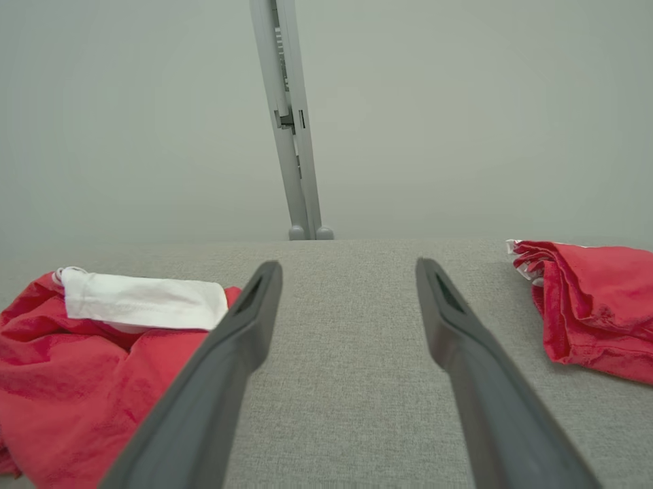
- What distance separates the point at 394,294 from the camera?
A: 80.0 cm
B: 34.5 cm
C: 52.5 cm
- B: 34.5 cm
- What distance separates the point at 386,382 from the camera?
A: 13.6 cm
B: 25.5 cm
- B: 25.5 cm
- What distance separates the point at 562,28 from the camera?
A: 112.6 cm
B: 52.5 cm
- B: 52.5 cm
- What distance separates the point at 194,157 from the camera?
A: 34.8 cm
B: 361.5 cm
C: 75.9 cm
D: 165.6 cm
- C: 75.9 cm
